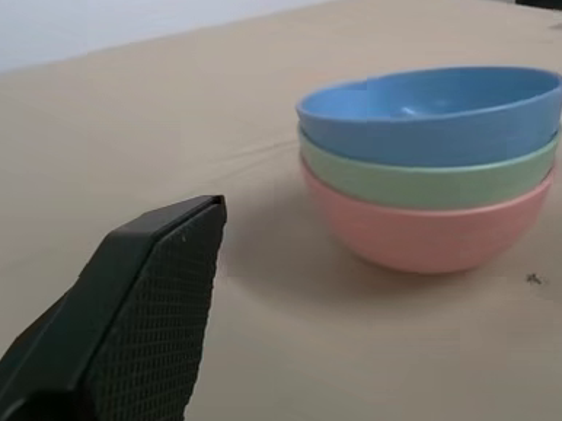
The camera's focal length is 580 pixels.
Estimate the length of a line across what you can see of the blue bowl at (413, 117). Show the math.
Real size ≈ 12.1 cm
Endpoints: (299, 117), (559, 117)
Size in pixels = 559 - 299 = 260 px
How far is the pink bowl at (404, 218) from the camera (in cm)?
28.2
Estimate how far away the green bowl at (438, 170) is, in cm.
27.4
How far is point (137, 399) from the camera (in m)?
0.066
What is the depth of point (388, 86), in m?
0.347
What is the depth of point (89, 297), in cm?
6.5
